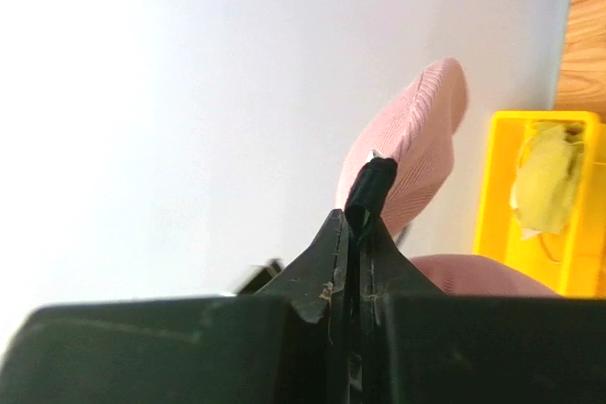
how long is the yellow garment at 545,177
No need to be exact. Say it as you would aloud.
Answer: Sixteen centimetres
